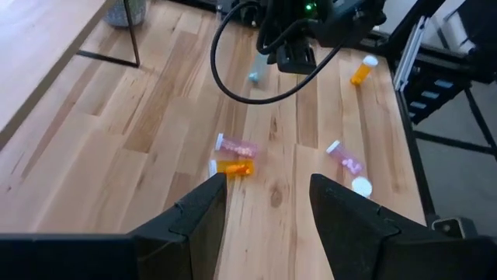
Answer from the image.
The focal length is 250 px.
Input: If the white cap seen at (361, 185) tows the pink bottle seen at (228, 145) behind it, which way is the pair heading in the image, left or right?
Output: Right.
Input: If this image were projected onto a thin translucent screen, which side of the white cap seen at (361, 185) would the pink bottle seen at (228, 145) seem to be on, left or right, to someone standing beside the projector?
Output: Left.
